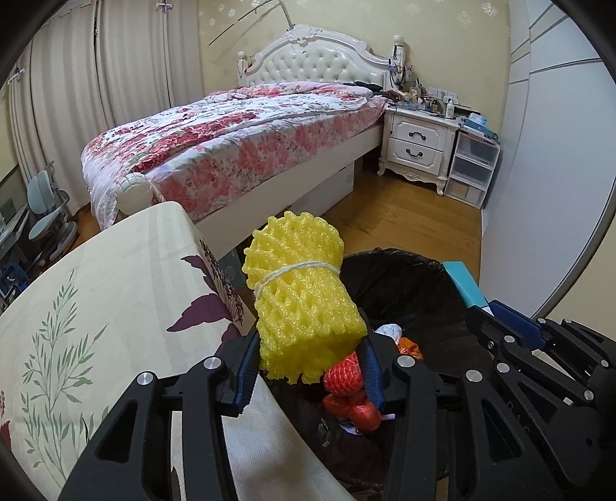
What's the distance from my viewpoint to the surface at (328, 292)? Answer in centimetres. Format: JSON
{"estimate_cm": 9.2}
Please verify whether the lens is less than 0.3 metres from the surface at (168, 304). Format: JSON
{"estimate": true}
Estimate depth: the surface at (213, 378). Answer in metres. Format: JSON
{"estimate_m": 0.068}
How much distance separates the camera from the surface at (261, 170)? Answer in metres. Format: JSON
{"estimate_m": 0.737}
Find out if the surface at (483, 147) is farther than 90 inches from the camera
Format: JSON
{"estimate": false}
